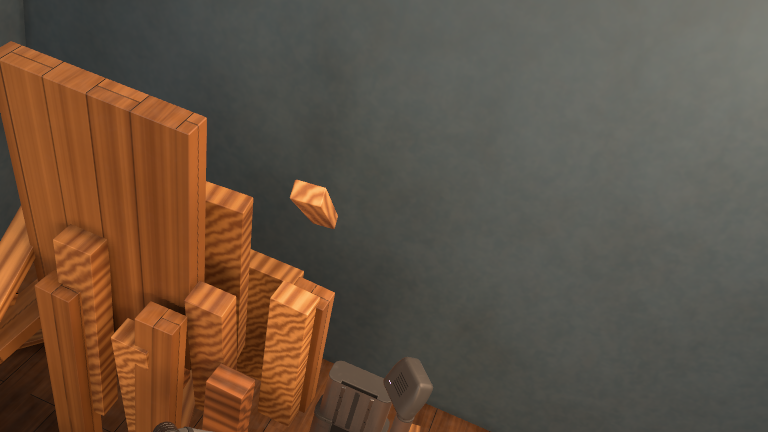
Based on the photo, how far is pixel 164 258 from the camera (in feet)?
6.455

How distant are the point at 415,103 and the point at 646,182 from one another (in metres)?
0.925

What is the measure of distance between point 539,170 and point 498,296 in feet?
2.136

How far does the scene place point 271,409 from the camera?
7.809ft

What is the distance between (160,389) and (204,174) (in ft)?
2.415

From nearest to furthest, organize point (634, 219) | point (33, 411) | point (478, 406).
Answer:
1. point (634, 219)
2. point (33, 411)
3. point (478, 406)

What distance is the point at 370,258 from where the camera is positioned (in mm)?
3292

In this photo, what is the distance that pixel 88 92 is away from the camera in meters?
1.687

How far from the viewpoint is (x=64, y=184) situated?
1925 millimetres

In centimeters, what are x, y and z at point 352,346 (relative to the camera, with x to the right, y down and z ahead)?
(-15.8, 65.5, 360.9)

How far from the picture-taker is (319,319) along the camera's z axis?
2.103 m

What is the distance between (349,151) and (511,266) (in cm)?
84.5

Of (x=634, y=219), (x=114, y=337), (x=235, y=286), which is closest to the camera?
(x=114, y=337)

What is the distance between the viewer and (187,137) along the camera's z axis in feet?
5.417

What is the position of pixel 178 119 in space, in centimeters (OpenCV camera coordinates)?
(-47.8, -22.5, 167.5)

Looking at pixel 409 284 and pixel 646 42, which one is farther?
pixel 409 284

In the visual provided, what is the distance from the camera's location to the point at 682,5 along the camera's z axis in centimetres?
234.8

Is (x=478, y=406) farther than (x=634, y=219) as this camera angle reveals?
Yes

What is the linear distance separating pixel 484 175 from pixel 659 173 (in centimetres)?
65.7

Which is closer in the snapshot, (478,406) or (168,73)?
(168,73)

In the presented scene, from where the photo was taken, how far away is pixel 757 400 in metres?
2.999

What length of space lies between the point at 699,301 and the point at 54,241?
234.8 cm

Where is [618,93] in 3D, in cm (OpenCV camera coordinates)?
(83.3, -43.5, 255.6)
